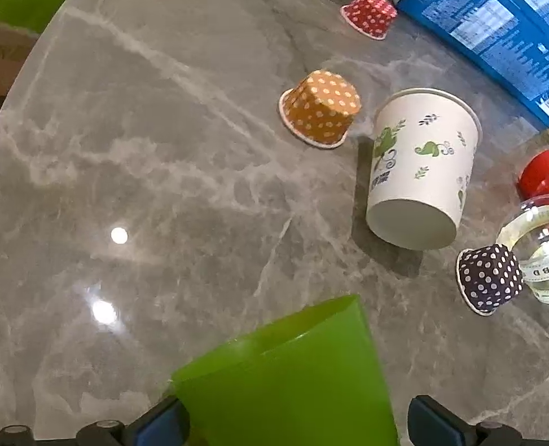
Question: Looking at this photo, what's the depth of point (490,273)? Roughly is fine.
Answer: 25 cm

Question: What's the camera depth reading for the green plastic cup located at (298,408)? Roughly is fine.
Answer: 11 cm

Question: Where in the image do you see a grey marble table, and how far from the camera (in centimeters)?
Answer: (163,177), 20 cm

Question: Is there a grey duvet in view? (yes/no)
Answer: no

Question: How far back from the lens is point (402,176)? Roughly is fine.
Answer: 22 cm

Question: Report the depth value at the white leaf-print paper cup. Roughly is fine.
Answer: 21 cm

